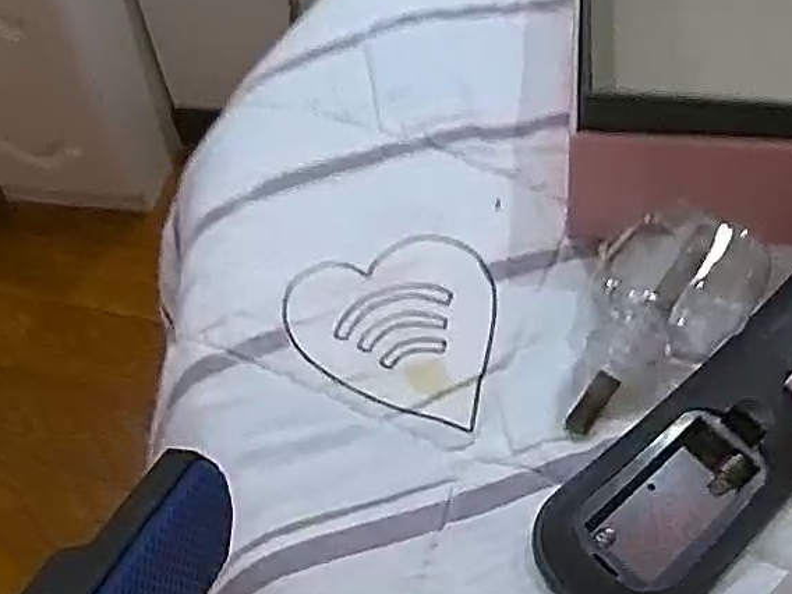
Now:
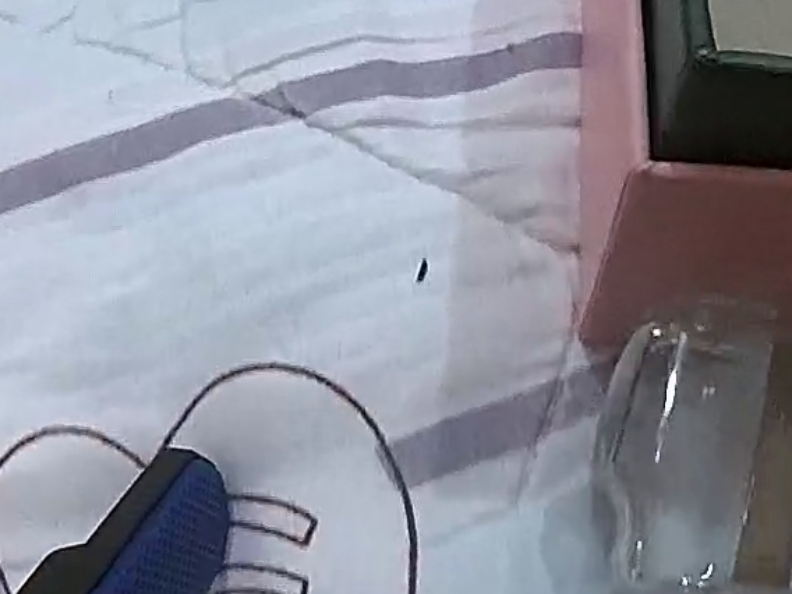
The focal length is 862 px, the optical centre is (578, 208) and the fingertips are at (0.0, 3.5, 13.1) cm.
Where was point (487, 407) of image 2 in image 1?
[527, 254]
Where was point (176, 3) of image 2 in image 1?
[371, 100]
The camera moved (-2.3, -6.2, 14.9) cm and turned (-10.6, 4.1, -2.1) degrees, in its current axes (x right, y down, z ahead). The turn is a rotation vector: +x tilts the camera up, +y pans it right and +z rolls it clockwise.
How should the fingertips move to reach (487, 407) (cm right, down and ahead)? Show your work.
Same point in image 1: (527, 254)
Lens distortion: small
Without the rotation = (527, 254) rotated by (10.6, -4.1, 2.1) degrees = (465, 90)
Parallax in y = 90 - 407 = -317 px
Pixels from centre = 90 - 208 = -118 px
Depth = (focal length · move down - pixels from centre · move ahead) / parallax = (862 · (-6.2) - (-118) · 14.9) / (-317) = (-5344.4 - (-1758.2)) / (-317) = -3586.2 / (-317) = 11.3 cm
Right of the camera = (x - centre x) · depth / focal length = (487 - 578) · 11.3 / 862 = -1.2 cm
Down from the camera = (y - centre y) · depth / focal length = (407 - 208) · 11.3 / 862 = 2.6 cm
Offset = (right, down, depth) - fingertips = (-1.2, 2.6, 11.3) - (0.0, 3.5, 13.1) = (-1.2, -0.9, -1.8) cm
Between the fingers? maybe
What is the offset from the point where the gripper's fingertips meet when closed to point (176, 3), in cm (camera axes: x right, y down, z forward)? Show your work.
Same point in image 1: (371, 100)
Lens distortion: too large to triangulate
Estimated depth ≈ 14.0 cm
Right of the camera ≈ -7.3 cm
Down from the camera ≈ -3.7 cm
Offset = (right, down, depth) - fingertips = (-7.3, -3.7, 14.0) - (0.0, 3.5, 13.1) = (-7.3, -7.2, 0.9) cm
Between the fingers? no
